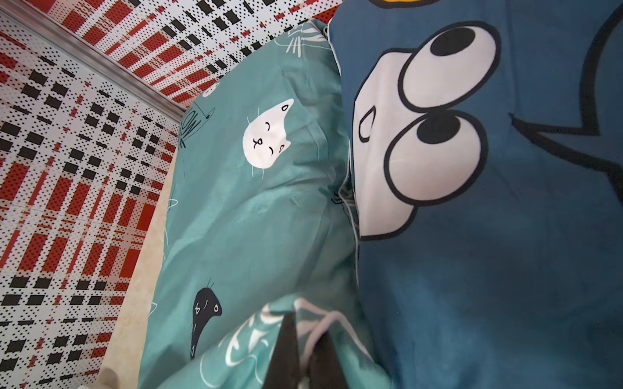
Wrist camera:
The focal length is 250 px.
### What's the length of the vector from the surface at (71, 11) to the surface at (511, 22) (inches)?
about 26.8 in

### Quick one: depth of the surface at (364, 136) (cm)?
about 19.8 cm

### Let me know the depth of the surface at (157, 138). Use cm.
about 67.9 cm

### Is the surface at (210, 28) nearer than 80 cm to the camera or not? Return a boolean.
true

